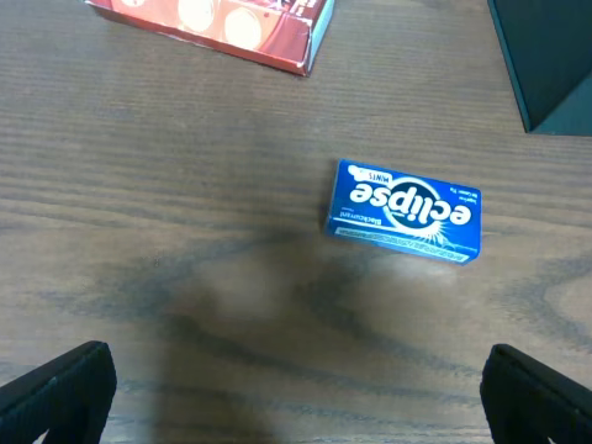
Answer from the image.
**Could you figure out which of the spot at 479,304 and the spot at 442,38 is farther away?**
The spot at 442,38

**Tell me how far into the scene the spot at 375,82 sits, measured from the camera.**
~0.26 meters

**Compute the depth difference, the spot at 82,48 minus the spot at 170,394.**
~0.07 meters

